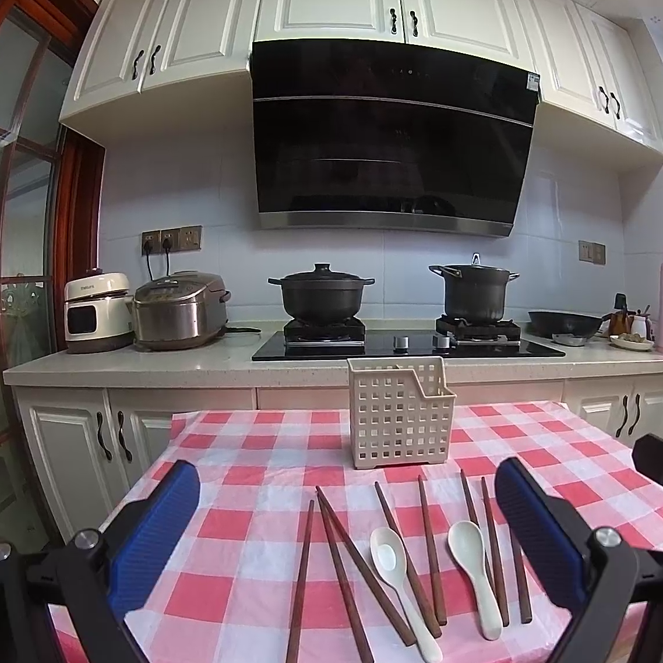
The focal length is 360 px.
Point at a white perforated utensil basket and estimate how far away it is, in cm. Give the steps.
Pixel: (402, 401)
Edges: (350, 414), (453, 409)
Size in pixels = sqrt((453 - 350)^2 + (414 - 409)^2) = 103 px
True size ≈ 14.6 cm
Distance = focal length * true size / size in pixels = 360 * 14.6 / 103 = 51.0 cm
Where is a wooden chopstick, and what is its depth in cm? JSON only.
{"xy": [366, 571], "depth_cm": 29.9}
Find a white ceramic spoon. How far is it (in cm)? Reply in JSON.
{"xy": [385, 545], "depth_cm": 32.3}
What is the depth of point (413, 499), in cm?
42.3
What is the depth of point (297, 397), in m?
0.75
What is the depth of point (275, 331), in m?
1.23
